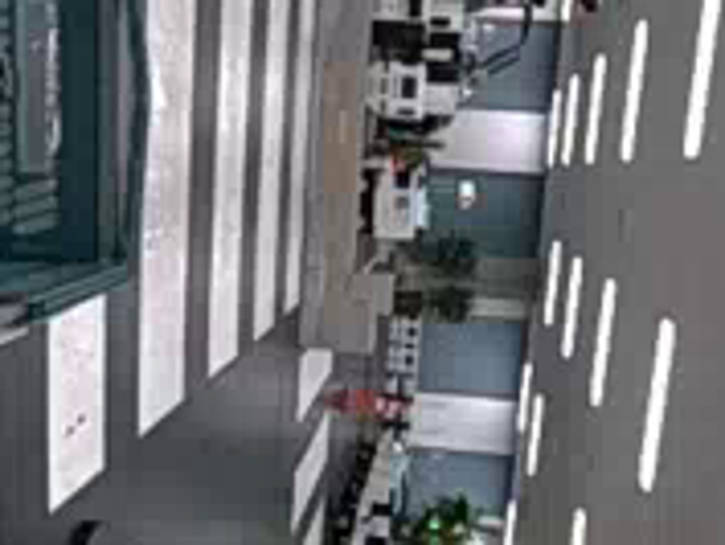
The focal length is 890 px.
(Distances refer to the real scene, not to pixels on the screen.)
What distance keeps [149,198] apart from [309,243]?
3567mm

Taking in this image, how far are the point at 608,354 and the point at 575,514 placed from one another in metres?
1.717

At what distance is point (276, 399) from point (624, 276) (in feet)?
11.980

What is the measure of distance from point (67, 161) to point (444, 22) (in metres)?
9.579

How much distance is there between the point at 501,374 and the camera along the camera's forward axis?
13332 millimetres

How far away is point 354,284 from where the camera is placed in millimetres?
8055

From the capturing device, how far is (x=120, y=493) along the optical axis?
3.043 m

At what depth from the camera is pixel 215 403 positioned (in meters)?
4.236

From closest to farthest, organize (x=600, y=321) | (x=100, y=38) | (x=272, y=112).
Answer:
(x=100, y=38)
(x=272, y=112)
(x=600, y=321)

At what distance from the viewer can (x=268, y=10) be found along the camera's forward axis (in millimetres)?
4747

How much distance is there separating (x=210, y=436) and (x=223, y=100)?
1.568 m

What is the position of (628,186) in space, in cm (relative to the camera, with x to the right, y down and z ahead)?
(241.0, -76.5, 823.4)

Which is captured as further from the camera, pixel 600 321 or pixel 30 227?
pixel 600 321

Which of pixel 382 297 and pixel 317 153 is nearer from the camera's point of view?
pixel 317 153

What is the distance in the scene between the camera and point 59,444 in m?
2.510

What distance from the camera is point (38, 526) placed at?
2.417 meters

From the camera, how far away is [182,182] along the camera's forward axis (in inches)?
138.41

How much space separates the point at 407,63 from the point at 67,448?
7011mm

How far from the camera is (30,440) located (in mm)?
2333

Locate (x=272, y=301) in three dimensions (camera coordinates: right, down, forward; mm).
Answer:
(-560, 186, 5491)

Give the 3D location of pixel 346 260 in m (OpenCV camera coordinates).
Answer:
(-0.142, -0.087, 7.366)

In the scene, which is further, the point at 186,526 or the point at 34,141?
the point at 186,526

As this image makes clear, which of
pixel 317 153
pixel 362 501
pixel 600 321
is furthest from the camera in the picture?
pixel 362 501
